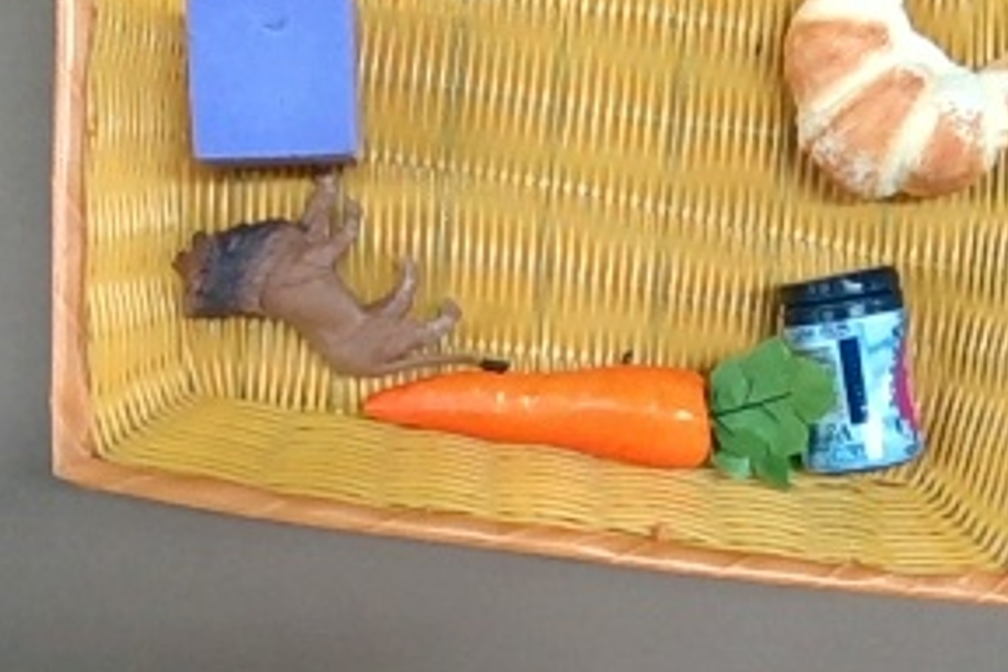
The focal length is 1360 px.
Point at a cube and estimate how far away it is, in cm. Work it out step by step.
Location: (271, 43)
Endpoints: (190, 71), (355, 71)
Apparent size = 355 - 190 = 165 px
True size ≈ 6.0 cm
Depth = focal length × true size / apparent size = 1360 × 6.0 / 165 = 49.5 cm
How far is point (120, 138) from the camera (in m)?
0.517
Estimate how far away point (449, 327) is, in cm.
55.6
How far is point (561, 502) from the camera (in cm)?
54.4
